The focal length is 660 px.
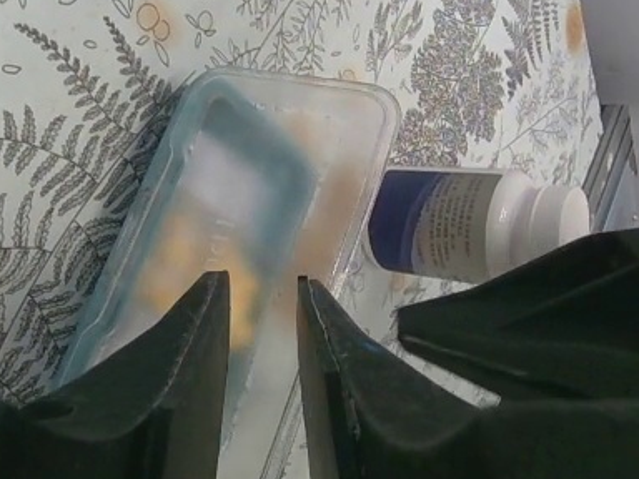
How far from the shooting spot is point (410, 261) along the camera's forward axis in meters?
0.294

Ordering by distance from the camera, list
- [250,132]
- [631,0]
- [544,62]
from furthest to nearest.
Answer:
[631,0] → [544,62] → [250,132]

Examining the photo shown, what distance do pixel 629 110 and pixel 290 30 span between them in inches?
19.70

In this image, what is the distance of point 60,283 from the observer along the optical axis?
0.597 feet

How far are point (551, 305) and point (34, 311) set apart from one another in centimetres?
15.6

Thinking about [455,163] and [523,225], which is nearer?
[523,225]

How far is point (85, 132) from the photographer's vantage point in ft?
0.600

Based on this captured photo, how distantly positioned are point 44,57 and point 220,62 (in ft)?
0.220

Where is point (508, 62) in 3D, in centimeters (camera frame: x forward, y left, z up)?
(41.9, -11.9, 11.3)

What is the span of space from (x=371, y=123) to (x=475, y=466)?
0.903 ft

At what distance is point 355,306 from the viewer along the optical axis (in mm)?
307

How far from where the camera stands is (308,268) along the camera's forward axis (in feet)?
0.901

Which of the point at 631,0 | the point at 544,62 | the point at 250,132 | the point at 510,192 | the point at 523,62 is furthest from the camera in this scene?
the point at 631,0

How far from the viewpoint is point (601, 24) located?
57.0 cm

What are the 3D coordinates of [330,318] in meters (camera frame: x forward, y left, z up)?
(0.113, -0.002, -0.013)

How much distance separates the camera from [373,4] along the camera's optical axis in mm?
293

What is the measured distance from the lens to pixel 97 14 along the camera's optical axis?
18.2 centimetres

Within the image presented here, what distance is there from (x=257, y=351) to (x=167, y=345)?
159 mm

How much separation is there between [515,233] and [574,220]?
2.6 centimetres

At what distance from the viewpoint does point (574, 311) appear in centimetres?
21.0

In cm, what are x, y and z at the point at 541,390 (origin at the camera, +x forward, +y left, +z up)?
(19.7, -6.4, -4.4)

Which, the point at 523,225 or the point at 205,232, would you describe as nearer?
the point at 205,232
